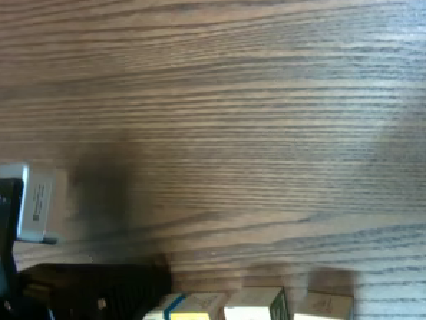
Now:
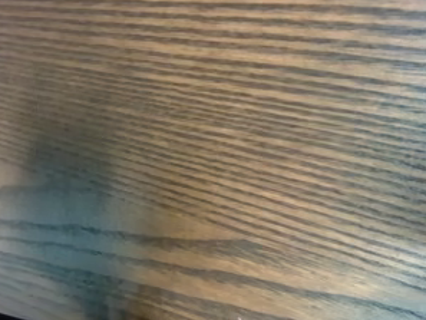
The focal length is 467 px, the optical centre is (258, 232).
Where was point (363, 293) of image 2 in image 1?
[268, 220]
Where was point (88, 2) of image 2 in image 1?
[93, 107]
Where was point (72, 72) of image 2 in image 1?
[87, 145]
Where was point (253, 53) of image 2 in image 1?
[193, 122]
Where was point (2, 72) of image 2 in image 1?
[32, 152]
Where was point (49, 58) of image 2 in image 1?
[69, 139]
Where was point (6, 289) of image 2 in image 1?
hidden
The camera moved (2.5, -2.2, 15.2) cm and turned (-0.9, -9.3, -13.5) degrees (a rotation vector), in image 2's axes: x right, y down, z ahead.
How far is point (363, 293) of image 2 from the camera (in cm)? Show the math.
In image 1: (268, 220)
Lens distortion: small
With the camera's turn undone = (268, 220) rotated by (0.9, 9.3, 13.5) degrees = (348, 224)
Shift in y = 224 - 293 = -69 px
Pixels from centre = 224 - 232 = -8 px
Depth = (focal length · move down - pixels from centre · move ahead) / shift = (467 · (-2.2) - (-8) · 15.2) / (-69) = (-1027.4 - (-121.6)) / (-69) = -905.8 / (-69) = 13.1 cm
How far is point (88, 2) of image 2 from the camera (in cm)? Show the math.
In image 1: (93, 107)
Lens distortion: small
With the camera's turn undone = (93, 107) rotated by (0.9, 9.3, 13.5) degrees = (206, 79)
Shift in x = 206 - 88 = 118 px
Pixels from centre = 206 - 258 = -52 px
Depth = (focal length · move right - pixels from centre · move ahead) / shift = (467 · 2.5 - (-52) · 15.2) / 118 = (1167.5 - (-790.4)) / 118 = 1957.9 / 118 = 16.6 cm
